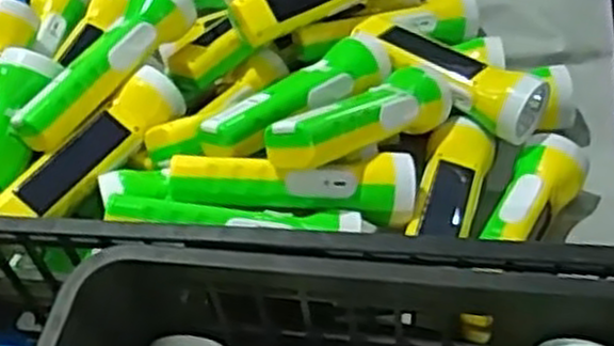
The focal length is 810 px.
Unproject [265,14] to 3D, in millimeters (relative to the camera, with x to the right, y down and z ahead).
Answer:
(-34, -130, 655)

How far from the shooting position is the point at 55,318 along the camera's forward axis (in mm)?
460

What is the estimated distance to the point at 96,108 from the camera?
598 millimetres

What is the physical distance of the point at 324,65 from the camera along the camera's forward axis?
63.3 cm

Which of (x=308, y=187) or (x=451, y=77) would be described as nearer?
(x=308, y=187)

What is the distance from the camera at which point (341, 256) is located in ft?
1.54

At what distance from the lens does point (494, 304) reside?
1.502ft

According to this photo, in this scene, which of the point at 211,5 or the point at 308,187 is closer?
the point at 308,187

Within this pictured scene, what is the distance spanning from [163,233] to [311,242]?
0.09m

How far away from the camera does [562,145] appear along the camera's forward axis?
2.014 feet

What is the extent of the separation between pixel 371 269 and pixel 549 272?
0.326 feet

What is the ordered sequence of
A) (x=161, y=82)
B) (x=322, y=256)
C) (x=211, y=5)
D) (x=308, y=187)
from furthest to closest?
1. (x=211, y=5)
2. (x=161, y=82)
3. (x=308, y=187)
4. (x=322, y=256)

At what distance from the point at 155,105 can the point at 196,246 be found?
0.557ft

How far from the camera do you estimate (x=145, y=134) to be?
1.996 feet

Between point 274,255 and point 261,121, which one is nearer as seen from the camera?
point 274,255

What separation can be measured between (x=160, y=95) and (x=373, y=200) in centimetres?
19.0

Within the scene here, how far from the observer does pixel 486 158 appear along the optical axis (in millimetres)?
644

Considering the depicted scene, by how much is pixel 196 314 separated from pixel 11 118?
20.0cm

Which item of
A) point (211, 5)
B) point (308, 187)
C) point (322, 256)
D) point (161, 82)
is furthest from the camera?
point (211, 5)

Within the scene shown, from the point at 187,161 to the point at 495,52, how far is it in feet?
1.02

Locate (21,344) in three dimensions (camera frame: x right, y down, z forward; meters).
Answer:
(-0.214, 0.128, 0.610)

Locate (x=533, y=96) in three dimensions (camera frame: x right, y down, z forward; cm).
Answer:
(17.3, -5.8, 61.2)

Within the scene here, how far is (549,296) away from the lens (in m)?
0.45
